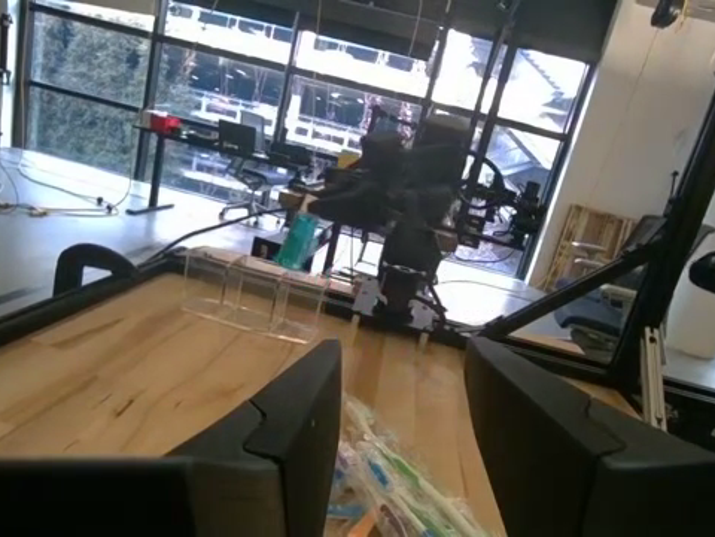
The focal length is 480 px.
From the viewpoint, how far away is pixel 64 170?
14.662 ft

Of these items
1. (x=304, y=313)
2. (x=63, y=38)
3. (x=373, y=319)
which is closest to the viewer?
(x=304, y=313)

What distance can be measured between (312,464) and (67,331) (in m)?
0.532

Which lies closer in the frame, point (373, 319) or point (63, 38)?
point (373, 319)

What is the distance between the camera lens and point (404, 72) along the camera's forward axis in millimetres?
3915

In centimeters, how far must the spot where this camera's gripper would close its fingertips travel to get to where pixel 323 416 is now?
3.4

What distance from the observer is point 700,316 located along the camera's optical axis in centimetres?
374.3

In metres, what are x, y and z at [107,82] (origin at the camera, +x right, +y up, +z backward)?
(-2.201, 1.636, -4.276)

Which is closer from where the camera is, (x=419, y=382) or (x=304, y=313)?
(x=419, y=382)

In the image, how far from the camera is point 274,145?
4.108 meters

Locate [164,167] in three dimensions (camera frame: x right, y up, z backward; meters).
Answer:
(-1.704, 0.887, -4.288)

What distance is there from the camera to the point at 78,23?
13.797 ft

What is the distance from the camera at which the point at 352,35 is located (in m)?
3.899

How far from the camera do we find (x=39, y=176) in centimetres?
436.8

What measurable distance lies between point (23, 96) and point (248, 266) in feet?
16.387

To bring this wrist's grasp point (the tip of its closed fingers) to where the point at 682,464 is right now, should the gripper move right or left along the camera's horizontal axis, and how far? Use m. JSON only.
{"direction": "right", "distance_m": 0.020}

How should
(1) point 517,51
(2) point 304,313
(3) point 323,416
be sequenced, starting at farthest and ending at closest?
(1) point 517,51 > (2) point 304,313 > (3) point 323,416

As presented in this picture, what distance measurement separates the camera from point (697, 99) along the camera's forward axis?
3.708 meters

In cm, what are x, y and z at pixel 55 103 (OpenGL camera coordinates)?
(-272.5, 148.7, -437.7)

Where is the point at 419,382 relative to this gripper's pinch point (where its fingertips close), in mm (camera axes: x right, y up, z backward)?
(64, -120, -483)

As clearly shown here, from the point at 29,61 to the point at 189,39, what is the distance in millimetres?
1534

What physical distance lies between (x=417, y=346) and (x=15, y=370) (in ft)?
1.582

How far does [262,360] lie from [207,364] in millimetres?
64

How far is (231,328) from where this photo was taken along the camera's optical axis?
61.6 cm

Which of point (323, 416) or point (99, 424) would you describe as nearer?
point (323, 416)

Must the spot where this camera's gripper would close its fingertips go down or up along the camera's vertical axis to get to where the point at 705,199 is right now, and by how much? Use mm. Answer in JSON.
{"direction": "up", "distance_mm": 115}

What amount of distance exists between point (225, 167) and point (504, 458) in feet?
14.364
